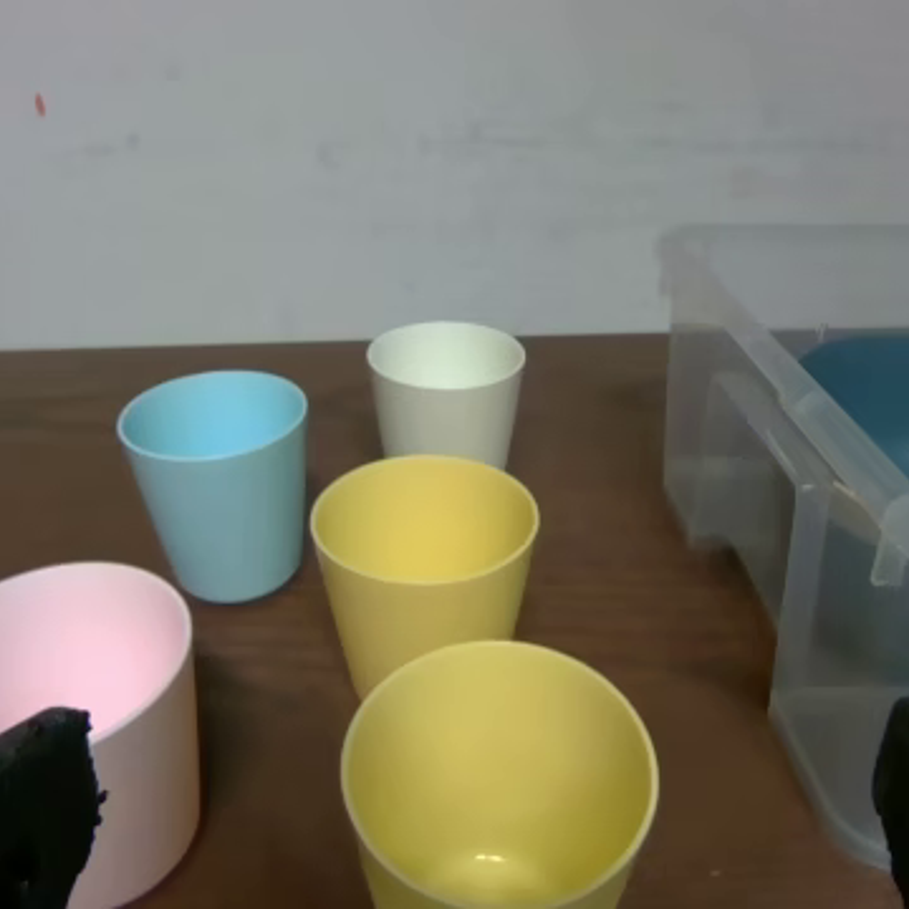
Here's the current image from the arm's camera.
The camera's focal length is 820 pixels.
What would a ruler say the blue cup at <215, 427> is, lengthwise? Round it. 4in
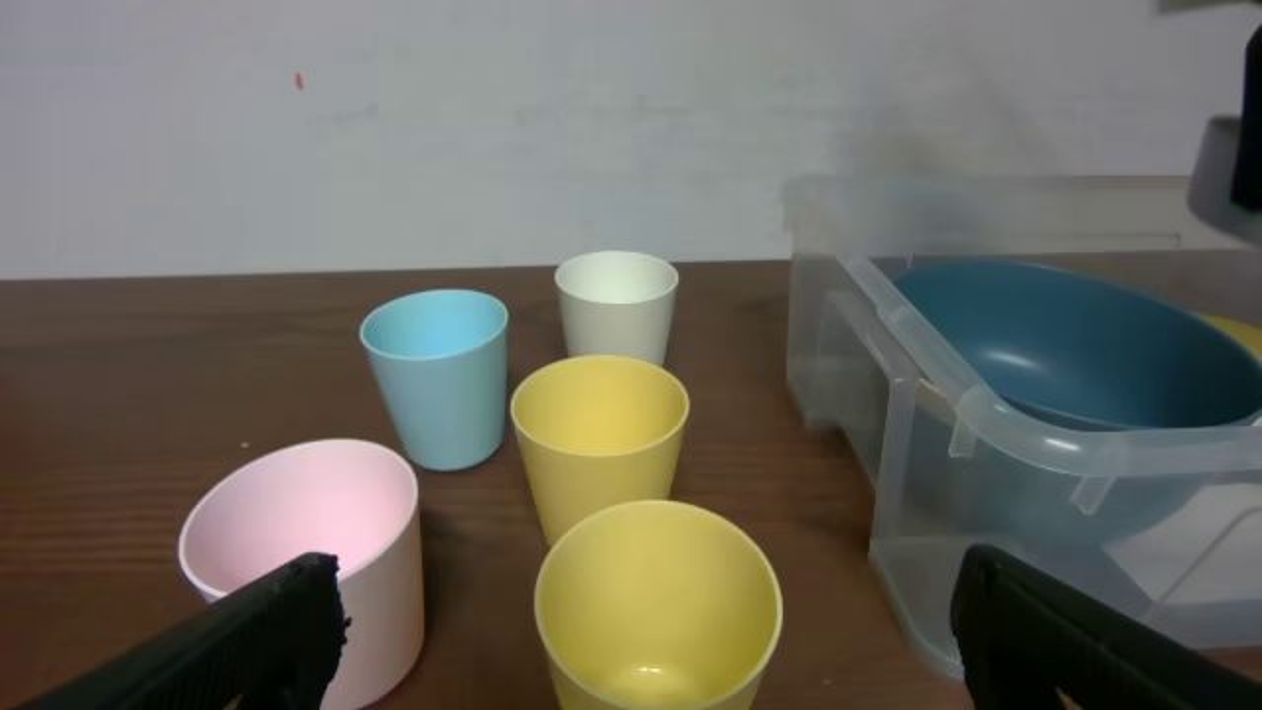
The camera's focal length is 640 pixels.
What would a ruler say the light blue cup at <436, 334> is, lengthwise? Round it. 4in
